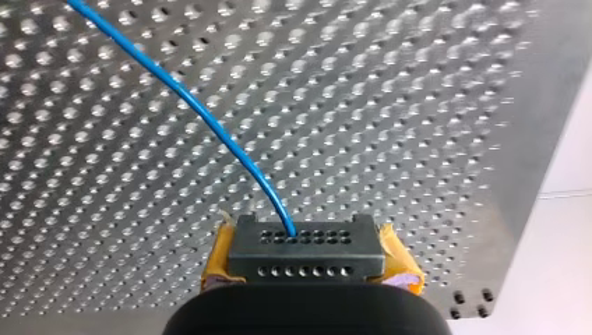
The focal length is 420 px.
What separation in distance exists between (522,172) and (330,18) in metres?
0.201

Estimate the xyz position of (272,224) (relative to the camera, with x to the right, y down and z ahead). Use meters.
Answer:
(-0.007, 0.013, 0.124)

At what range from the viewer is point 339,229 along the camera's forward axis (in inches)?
4.74

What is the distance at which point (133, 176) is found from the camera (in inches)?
13.04

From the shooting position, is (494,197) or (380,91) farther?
(494,197)

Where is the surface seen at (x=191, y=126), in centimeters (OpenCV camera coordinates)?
(-7.6, -3.8, 30.3)

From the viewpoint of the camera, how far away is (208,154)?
318mm

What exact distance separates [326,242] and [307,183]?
226mm

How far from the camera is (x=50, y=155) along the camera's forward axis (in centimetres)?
31.6

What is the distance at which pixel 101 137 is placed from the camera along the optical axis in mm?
307

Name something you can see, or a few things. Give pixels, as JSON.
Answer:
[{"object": "blue cable", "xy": [203, 110]}]

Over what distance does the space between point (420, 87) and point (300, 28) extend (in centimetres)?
9.1

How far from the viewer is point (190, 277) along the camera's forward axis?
0.415m

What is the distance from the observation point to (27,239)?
373 millimetres

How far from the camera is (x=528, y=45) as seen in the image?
26.7 centimetres

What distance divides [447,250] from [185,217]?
24.3cm

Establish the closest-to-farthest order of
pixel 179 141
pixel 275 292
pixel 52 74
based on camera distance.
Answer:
pixel 275 292 < pixel 52 74 < pixel 179 141

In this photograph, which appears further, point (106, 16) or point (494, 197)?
point (494, 197)
